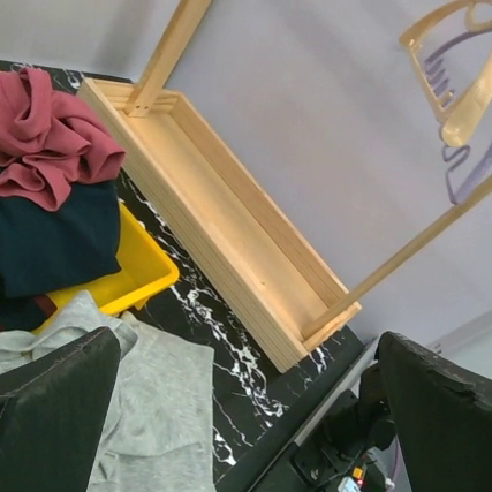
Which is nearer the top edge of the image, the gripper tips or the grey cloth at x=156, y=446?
the gripper tips
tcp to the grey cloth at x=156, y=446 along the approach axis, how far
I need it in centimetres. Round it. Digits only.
8
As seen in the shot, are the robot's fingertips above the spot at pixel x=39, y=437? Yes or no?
yes
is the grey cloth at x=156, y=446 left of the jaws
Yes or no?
yes
